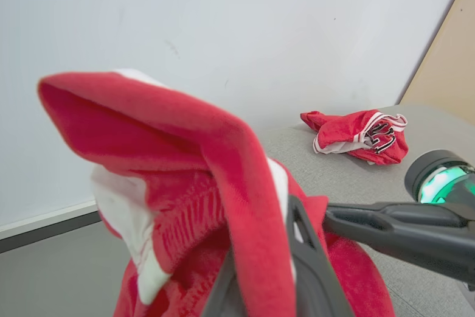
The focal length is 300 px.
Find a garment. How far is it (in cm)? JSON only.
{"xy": [363, 133], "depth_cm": 54.7}
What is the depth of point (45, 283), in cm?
60.4
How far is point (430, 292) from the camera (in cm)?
40.7
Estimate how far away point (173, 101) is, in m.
0.089
